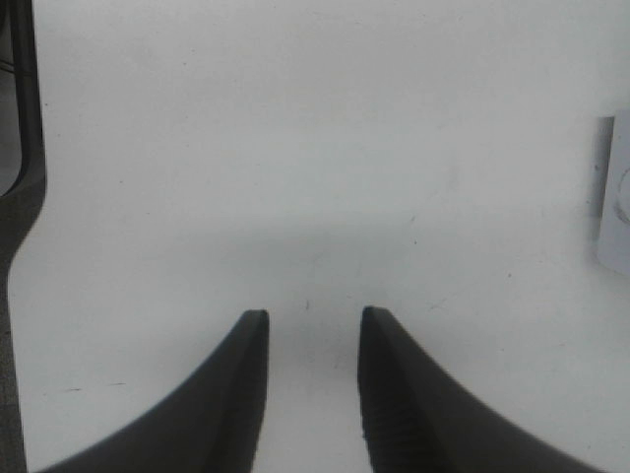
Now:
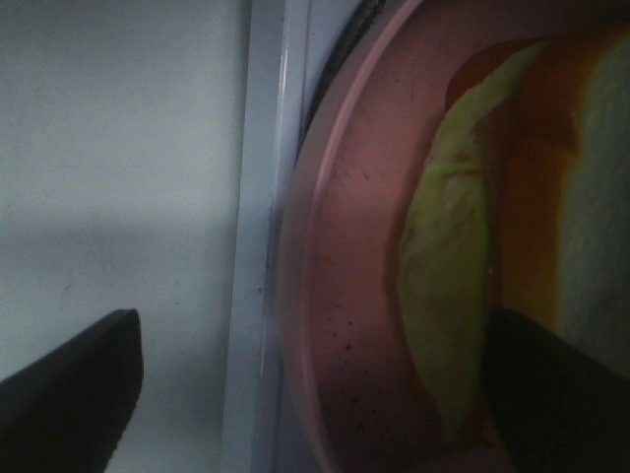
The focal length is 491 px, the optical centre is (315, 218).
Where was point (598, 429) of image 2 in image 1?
on the gripper
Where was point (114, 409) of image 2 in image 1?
on the gripper
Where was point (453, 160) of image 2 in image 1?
out of view
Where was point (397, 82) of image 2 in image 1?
out of view
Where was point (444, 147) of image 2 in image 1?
out of view
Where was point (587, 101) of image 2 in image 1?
out of view
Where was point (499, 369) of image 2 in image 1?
on the gripper
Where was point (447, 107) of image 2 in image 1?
out of view
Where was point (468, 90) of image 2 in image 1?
out of view
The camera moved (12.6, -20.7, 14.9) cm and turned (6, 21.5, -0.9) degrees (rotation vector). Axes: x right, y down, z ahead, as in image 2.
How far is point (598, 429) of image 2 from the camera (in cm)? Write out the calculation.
In image 1: it moves with the camera, so can't triangulate
Estimated depth ≈ 7.9 cm
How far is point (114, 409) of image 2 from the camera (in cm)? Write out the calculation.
In image 1: it moves with the camera, so can't triangulate
Estimated depth ≈ 10.4 cm
